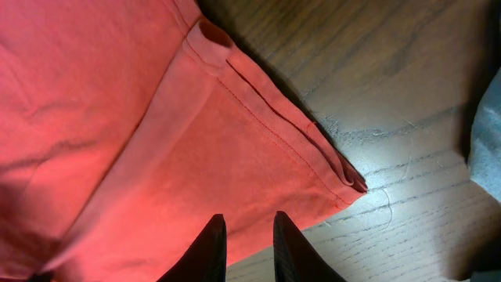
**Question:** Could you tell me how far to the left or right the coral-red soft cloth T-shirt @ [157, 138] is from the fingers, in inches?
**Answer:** 2.9 in left.

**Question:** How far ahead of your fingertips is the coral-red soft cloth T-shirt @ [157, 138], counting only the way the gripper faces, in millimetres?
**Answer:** Around 113 mm to go.

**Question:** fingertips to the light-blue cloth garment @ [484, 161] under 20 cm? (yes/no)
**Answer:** yes

